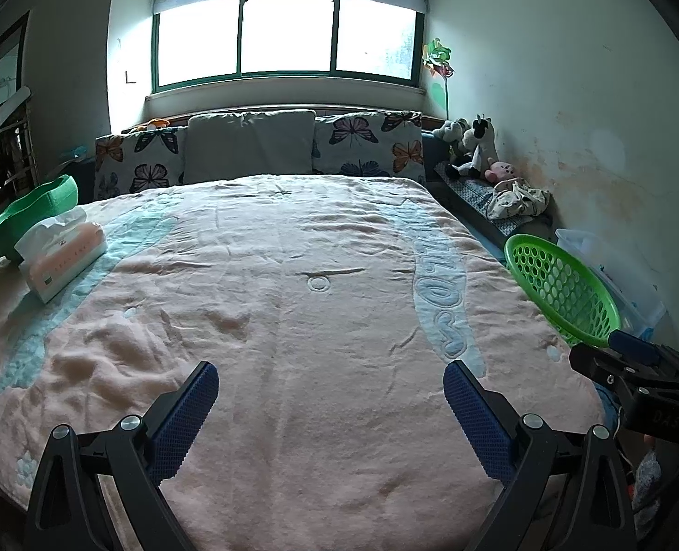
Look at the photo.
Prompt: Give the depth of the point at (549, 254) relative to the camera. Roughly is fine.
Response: Depth: 0.46 m.

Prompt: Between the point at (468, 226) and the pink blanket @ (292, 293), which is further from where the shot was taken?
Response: It's the point at (468, 226).

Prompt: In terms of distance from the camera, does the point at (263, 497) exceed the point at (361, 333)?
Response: no

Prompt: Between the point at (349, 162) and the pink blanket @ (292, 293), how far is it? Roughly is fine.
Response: The distance is about 1.03 m.

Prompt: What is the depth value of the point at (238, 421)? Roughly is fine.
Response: Looks like 0.18 m.

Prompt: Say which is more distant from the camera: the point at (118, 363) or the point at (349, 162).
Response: The point at (349, 162), by depth.

